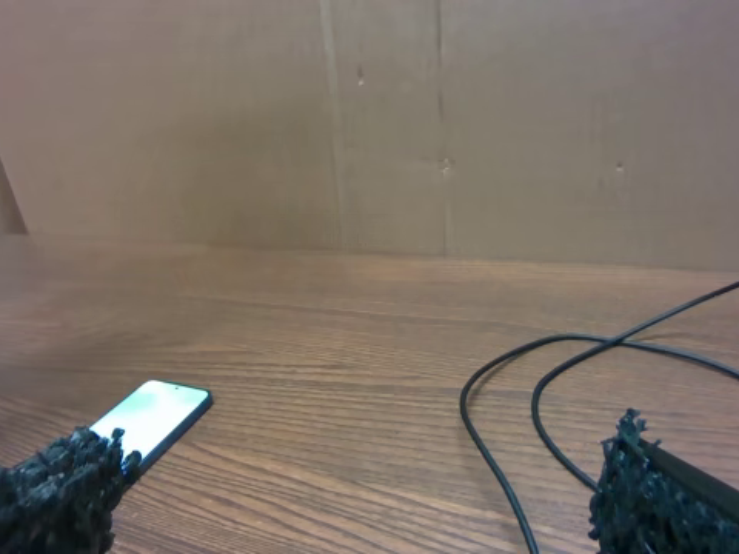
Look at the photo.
Prompt: Who's farther from the camera here, the spot at (162,402) or the spot at (6,380)?
Response: The spot at (6,380)

Prompt: how far away is the spot at (593,299) from the camera in this shot
Response: Approx. 519 mm

Prompt: Which of these two is further from the camera: the spot at (699,133), the spot at (351,433)?
Response: The spot at (699,133)

Prompt: Is the spot at (397,425) at a shallower depth than the spot at (33,211)? Write 1 for yes and 0 for no.
Response: 1

